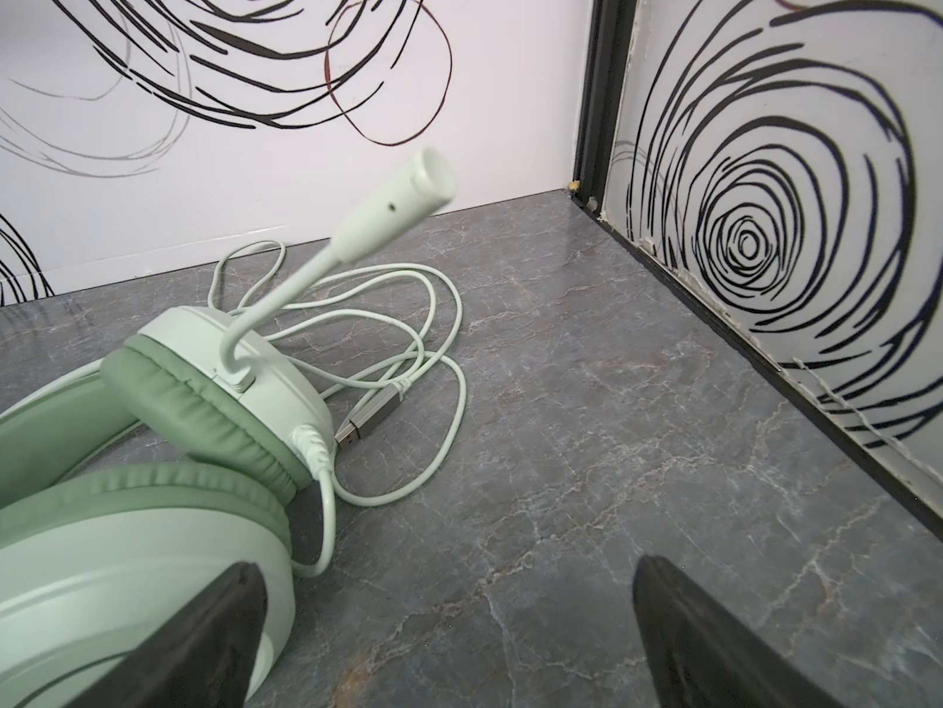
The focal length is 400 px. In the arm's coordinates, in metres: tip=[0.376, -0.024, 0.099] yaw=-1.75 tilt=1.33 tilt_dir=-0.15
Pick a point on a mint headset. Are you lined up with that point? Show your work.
Mint headset: at (45, 569)
Spot straight below the gripper: (465, 678)
Error right in the image ~ -0.099 m
Error up in the image ~ 0.003 m
Image right, in the arm's axes = (cos(yaw), sin(yaw)) = (cos(-1.75), sin(-1.75)) = (-0.178, -0.984)
Image up, in the arm's axes = (-sin(yaw), cos(yaw)) = (0.984, -0.178)
Move = error right * image right + error up * image up = -0.099 * (-0.178, -0.984) + 0.003 * (0.984, -0.178) = (0.021, 0.097) m
New position = tip + move = (0.376, -0.024) + (0.021, 0.097) = (0.397, 0.073) m
Distance to move = sqrt(0.021**2 + 0.097**2) = 0.099 m
Lined up (within 0.02 m)? 0.099 >= 0.02, so no
